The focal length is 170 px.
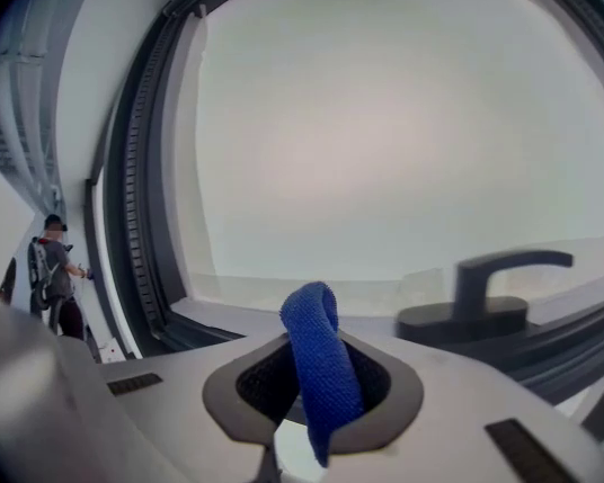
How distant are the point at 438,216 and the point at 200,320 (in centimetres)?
29.6

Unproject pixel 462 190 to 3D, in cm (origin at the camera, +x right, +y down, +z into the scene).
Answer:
(13.3, -4.4, 10.5)

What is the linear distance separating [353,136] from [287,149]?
0.223ft

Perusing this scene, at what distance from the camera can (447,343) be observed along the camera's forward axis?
0.09 metres

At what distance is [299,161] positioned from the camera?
16.4 centimetres

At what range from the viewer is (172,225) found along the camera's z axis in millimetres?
264

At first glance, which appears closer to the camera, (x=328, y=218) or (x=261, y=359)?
(x=261, y=359)

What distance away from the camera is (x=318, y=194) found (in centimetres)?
16.0

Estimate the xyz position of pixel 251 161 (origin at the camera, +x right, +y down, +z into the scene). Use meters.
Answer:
(-0.060, -0.094, 0.189)

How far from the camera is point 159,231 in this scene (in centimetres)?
24.0

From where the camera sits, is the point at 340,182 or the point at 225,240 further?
the point at 225,240

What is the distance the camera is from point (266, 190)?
185 mm

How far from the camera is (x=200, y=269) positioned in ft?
0.84

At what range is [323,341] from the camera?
0.07 metres

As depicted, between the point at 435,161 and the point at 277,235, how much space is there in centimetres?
16.9

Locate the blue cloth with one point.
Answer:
(320, 367)

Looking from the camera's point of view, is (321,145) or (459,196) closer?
(459,196)

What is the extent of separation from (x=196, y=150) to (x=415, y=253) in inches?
12.71
